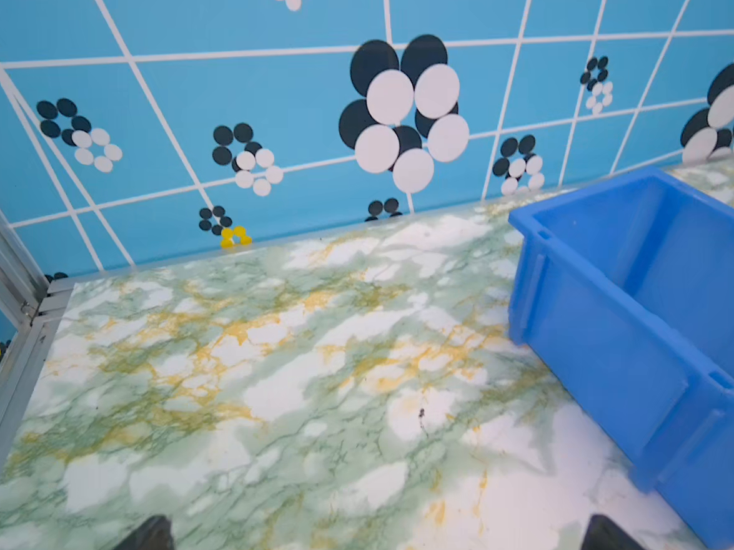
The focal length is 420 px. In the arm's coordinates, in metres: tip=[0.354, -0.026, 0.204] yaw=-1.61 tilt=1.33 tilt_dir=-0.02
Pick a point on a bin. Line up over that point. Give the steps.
Bin: pixel (658, 364)
Spot straight below the gripper: below the image
Error right in the image ~ 0.168 m
Error up in the image ~ 0.127 m
Image right, in the arm's axes = (cos(yaw), sin(yaw)) = (cos(-1.61), sin(-1.61)) = (-0.039, -0.999)
Image up, in the arm's axes = (-sin(yaw), cos(yaw)) = (0.999, -0.039)
Move = error right * image right + error up * image up = 0.168 * (-0.039, -0.999) + 0.127 * (0.999, -0.039) = (0.120, -0.173) m
Target = tip + move = (0.354, -0.026) + (0.120, -0.173) = (0.474, -0.199) m
Distance to move = sqrt(0.120**2 + (-0.173)**2) = 0.211 m
Lined up before the move (within 0.02 m)? 0.211 >= 0.02, so no
